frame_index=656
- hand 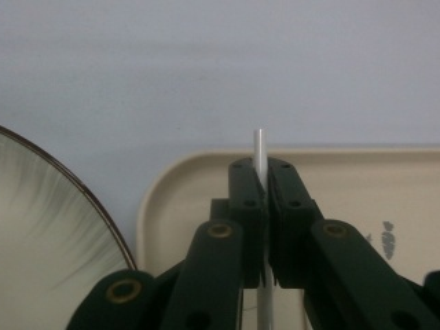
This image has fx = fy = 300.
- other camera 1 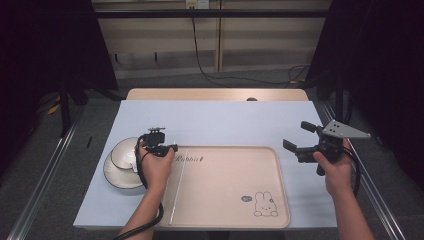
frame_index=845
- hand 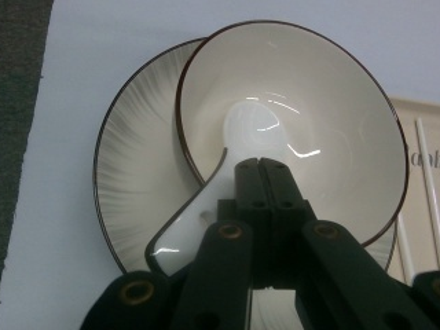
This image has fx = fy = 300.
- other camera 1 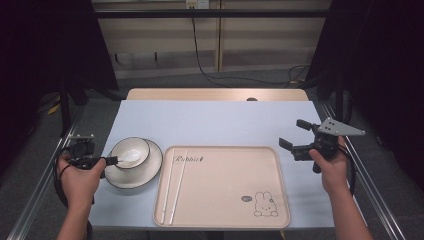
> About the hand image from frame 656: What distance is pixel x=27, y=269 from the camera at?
Estimated at 10 cm.
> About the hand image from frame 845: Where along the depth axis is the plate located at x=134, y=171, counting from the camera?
Looks like 17 cm.
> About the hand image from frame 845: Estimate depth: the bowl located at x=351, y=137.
Maybe 17 cm.
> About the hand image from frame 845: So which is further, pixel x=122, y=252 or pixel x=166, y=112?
My answer is pixel x=166, y=112.
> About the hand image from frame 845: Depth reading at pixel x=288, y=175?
It's 10 cm away.
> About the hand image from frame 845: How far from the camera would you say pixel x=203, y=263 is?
Close to 6 cm.
